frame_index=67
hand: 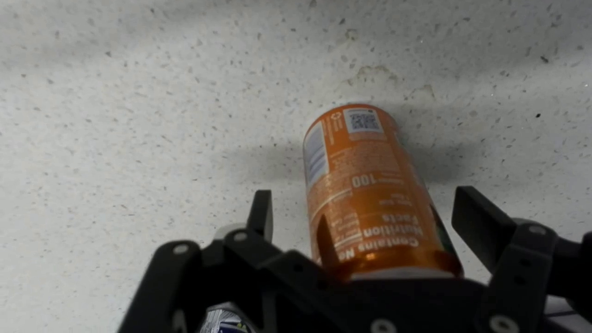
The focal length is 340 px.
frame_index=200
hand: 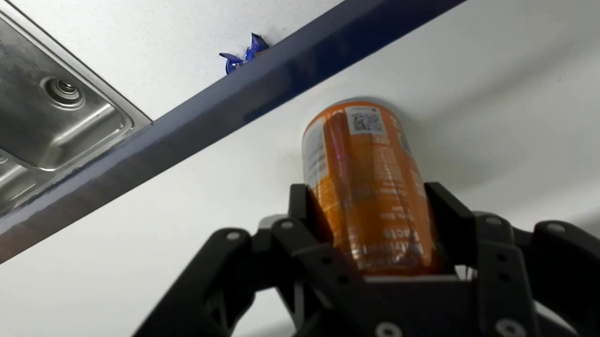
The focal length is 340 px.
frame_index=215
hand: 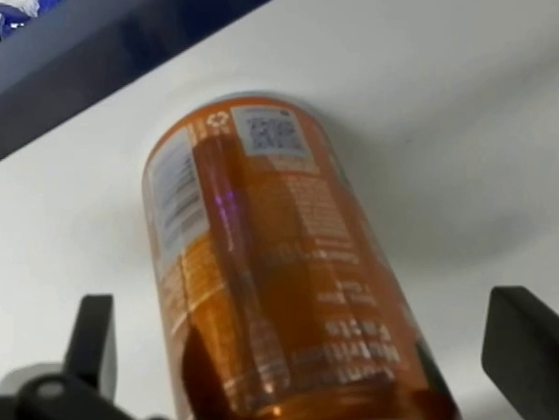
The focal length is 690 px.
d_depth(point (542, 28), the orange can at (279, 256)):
5.3 centimetres.
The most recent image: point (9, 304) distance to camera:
21.2 centimetres.
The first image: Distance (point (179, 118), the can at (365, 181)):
10.4 centimetres.
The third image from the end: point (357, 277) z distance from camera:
11.6 centimetres.
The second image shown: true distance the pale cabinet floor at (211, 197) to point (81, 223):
8.6 centimetres.
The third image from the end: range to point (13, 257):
25.4 centimetres.
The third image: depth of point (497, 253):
25.6 centimetres.
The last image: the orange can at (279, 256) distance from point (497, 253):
13.2 centimetres.
